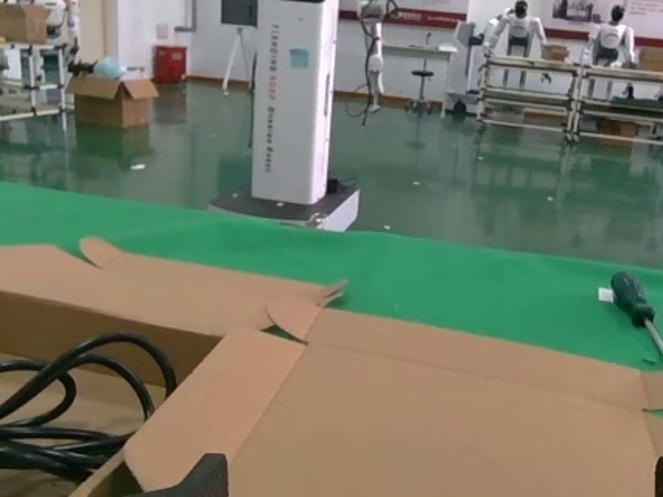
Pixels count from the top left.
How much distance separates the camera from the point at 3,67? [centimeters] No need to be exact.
Around 518 cm.
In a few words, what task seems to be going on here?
Packing or unpacking a cardboard box
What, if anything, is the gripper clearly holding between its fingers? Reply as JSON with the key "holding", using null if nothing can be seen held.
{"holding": null}
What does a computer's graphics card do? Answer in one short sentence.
It processes and produces the images shown on the screen.
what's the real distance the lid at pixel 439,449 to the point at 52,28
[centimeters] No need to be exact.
Around 561 cm.
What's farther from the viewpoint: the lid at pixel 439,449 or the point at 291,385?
The point at 291,385.
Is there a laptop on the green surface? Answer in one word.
No
